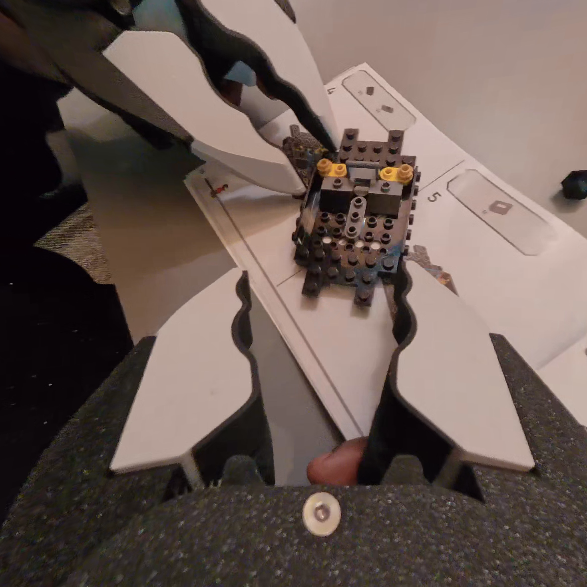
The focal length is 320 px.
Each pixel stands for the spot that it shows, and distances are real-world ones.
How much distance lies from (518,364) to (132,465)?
3.44 inches

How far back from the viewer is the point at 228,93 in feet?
0.642

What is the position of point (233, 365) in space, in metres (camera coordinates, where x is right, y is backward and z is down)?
(-0.014, -0.082, 0.018)

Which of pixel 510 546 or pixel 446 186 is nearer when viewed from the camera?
pixel 510 546

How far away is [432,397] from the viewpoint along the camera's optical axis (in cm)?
6.9

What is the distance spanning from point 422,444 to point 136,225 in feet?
0.620

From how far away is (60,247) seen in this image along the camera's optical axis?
0.870m

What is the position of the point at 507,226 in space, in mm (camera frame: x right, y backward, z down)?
(100, -138, -31)

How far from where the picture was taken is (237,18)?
0.450ft

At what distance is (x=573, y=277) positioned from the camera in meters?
0.124

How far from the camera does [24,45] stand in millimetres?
161

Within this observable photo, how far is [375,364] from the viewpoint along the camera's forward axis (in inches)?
5.34

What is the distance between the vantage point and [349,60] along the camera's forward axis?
196 mm

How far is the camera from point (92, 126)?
23.5cm

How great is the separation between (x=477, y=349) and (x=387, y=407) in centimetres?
2.9

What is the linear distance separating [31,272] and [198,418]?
0.197m

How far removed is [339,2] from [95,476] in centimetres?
28.3

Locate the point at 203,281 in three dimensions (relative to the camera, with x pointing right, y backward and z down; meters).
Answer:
(-0.045, -0.173, -0.006)
